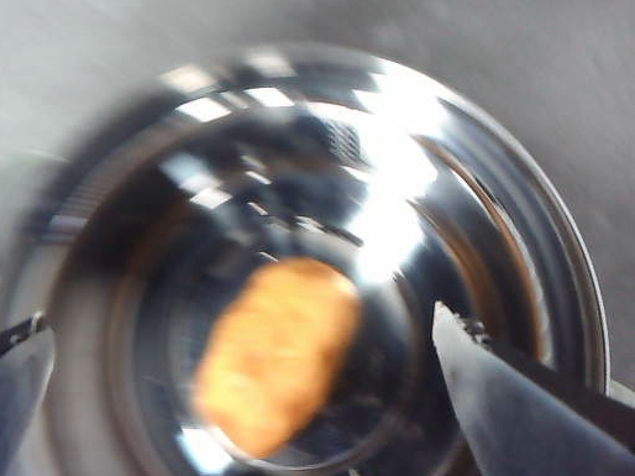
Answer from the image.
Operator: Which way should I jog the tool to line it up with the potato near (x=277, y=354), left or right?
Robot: right
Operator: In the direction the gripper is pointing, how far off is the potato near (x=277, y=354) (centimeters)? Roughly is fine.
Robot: 9 cm
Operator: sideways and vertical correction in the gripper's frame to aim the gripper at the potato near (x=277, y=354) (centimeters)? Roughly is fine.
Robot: right: 1 cm; down: 7 cm
